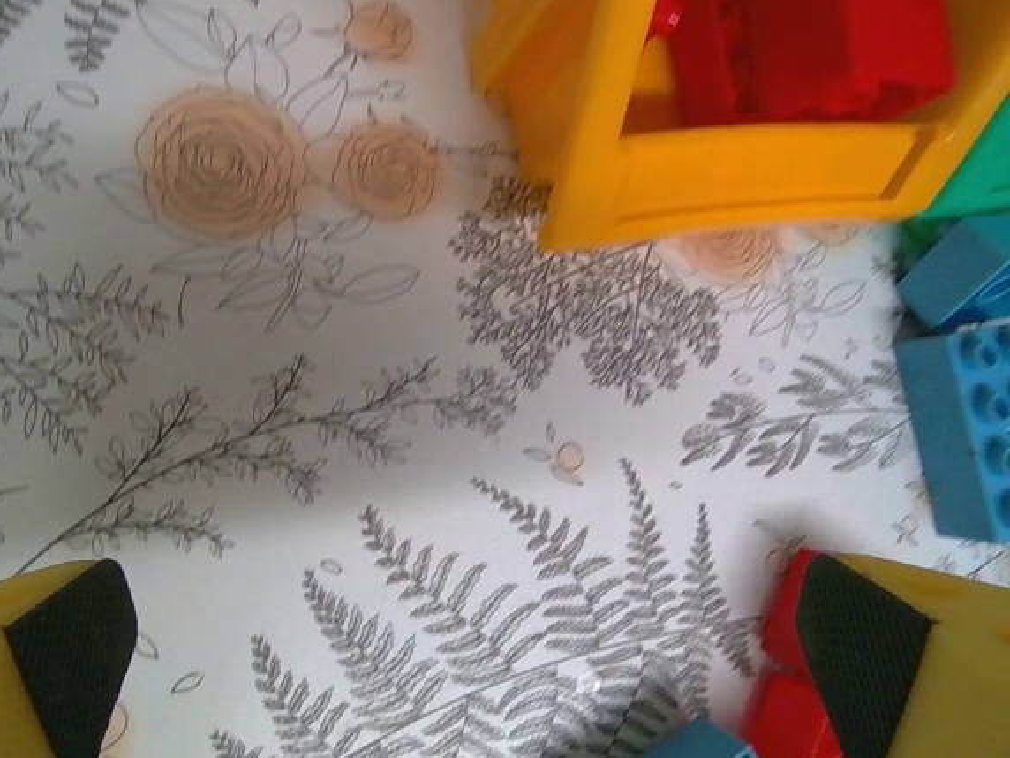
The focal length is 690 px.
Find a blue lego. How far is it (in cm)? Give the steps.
Position in the image: (957, 373)
Opposite edges: (953, 334), (953, 534)
Apparent span = 534 - 334 = 200 px
Actual span: about 6.3 cm
Depth = focal length * actual span / apparent span = 690 * 6.3 / 200 = 21.7 cm
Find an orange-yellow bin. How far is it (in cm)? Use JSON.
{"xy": [560, 53], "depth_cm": 15.2}
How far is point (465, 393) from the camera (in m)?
0.179
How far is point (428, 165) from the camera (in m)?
0.185
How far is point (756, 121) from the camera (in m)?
0.188
